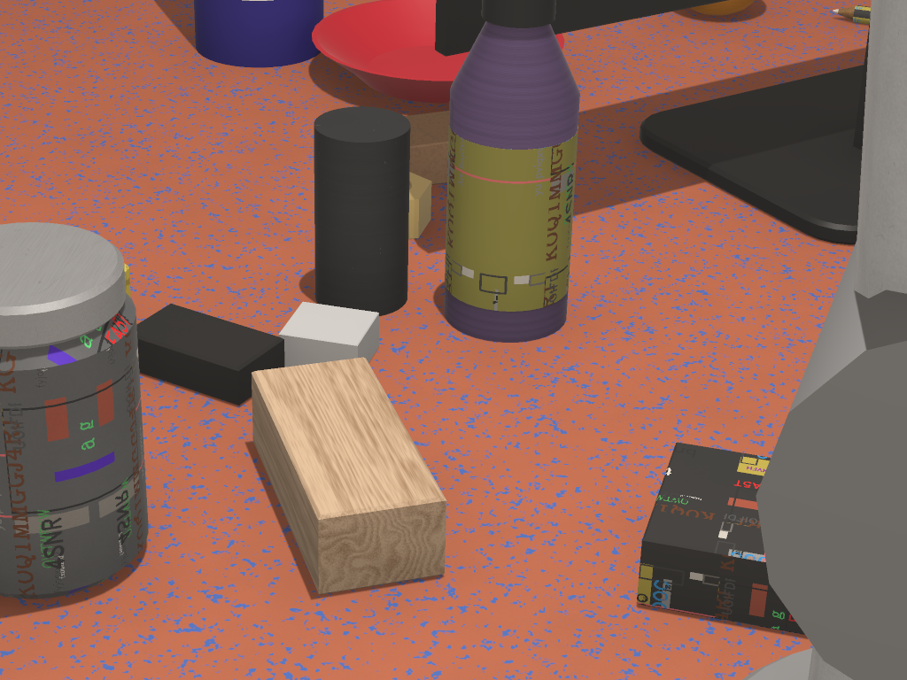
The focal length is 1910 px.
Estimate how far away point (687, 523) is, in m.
0.65
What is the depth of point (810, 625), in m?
0.45
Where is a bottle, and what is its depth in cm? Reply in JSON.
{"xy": [511, 178], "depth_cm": 78.0}
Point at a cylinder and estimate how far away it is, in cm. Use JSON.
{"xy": [361, 208], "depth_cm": 80.8}
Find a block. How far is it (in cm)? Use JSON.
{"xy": [329, 335], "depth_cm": 78.2}
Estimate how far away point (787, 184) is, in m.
0.95
